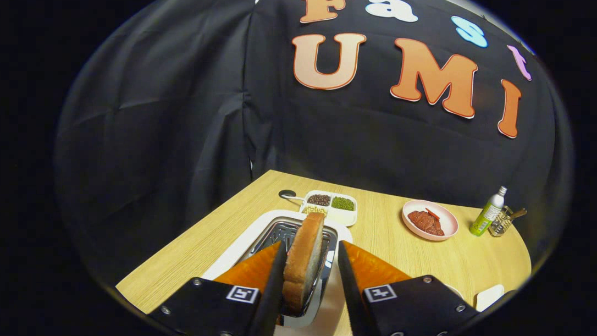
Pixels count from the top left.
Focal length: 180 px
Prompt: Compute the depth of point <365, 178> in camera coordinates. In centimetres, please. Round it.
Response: 74 cm.

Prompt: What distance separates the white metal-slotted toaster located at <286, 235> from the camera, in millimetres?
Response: 198 mm.

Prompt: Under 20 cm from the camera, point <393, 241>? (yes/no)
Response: No.

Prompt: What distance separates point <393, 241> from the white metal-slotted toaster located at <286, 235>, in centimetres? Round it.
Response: 33 cm.

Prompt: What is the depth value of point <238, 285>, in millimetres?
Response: 75 mm.

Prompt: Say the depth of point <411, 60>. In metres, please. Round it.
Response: 0.46 m.

